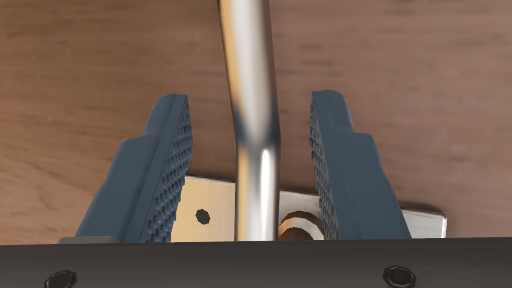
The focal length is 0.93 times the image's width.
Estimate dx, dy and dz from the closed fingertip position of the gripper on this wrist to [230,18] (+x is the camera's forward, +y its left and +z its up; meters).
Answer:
(-0.019, 0.006, 0.029)

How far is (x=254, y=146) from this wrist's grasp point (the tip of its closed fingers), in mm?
17

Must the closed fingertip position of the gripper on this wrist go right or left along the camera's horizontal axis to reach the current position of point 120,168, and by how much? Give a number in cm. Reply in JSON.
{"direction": "left", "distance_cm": 3.2}

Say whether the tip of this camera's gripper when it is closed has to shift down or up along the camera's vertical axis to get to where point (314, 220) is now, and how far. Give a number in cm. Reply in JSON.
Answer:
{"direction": "down", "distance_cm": 4.3}

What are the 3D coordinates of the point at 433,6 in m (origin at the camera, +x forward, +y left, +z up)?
(0.175, -0.065, 0.050)

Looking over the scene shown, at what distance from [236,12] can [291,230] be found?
10.4 centimetres

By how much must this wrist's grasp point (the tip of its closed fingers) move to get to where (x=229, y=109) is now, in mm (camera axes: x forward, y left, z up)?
(62, 11, 7)

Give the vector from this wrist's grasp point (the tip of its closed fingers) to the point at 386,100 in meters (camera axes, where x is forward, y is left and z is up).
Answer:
(0.028, -0.054, 0.009)

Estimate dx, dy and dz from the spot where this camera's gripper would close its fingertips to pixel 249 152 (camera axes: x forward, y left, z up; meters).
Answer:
(-0.014, 0.000, -0.012)

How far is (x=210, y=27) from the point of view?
0.218 m

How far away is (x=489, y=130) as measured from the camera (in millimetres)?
178

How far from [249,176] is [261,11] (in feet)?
0.168

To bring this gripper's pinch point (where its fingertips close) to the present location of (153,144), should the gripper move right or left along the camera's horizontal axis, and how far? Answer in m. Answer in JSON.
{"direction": "left", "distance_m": 0.026}

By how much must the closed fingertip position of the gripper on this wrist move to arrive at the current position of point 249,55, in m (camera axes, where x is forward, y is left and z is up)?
(-0.019, 0.000, 0.018)

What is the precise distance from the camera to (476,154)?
18.2 centimetres

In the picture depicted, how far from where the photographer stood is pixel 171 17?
0.742ft

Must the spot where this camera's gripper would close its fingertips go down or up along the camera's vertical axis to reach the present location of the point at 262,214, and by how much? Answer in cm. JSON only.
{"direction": "down", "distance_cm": 3.2}

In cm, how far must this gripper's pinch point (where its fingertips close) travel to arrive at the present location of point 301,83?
5.1

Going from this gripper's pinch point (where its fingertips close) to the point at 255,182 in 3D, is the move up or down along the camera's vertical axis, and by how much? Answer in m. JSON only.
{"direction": "down", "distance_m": 0.021}
